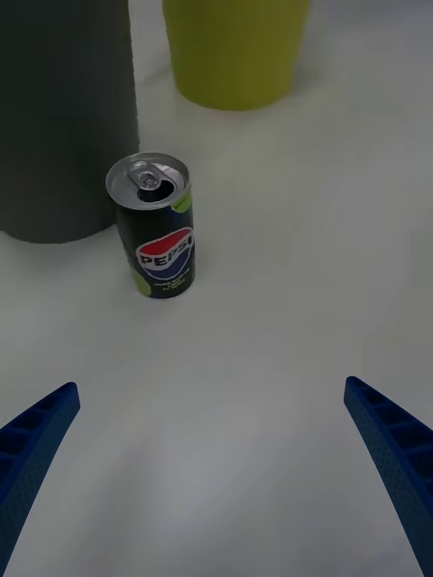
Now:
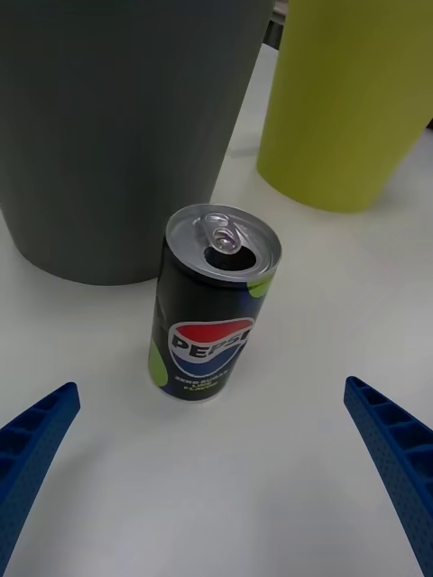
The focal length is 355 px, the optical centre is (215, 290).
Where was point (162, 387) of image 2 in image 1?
[149, 295]
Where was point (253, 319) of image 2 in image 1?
[190, 227]
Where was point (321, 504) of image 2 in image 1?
[276, 331]
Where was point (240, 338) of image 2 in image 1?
[187, 243]
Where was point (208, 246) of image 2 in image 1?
[139, 188]
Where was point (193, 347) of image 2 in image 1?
[155, 259]
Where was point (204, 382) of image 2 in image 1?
[175, 281]
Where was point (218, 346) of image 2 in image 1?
[173, 253]
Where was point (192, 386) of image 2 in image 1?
[168, 286]
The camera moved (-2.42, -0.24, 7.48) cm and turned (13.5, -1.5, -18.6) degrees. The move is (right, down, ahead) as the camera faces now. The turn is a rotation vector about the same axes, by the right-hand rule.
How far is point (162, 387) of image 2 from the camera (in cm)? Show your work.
Match in image 1: (149, 295)
Lens distortion: small
With the camera's turn undone = (149, 295) rotated by (-13.5, 1.5, 18.6) degrees = (145, 358)
Parallax in y = 358 - 387 = -29 px
Pixels from centre = 358 - 290 = 68 px
Depth = (focal length × move down - pixels from centre × move ahead) / parallax = (355 × (-0.24) - 68 × 7.48) / (-29) = (-85.2 - 508.64) / (-29) = -593.84 / (-29) = 20.5 cm
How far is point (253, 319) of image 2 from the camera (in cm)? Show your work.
Match in image 1: (190, 227)
Lens distortion: small
With the camera's turn undone = (190, 227) rotated by (-13.5, 1.5, 18.6) degrees = (207, 307)
Parallax in x = 207 - 253 = -46 px
Pixels from centre = 207 - 215 = -8 px
Depth = (focal length × move right - pixels from centre × move ahead) / parallax = (355 × (-2.42) - (-8) × 7.48) / (-46) = (-859.1 - (-59.84)) / (-46) = -799.26 / (-46) = 17.4 cm
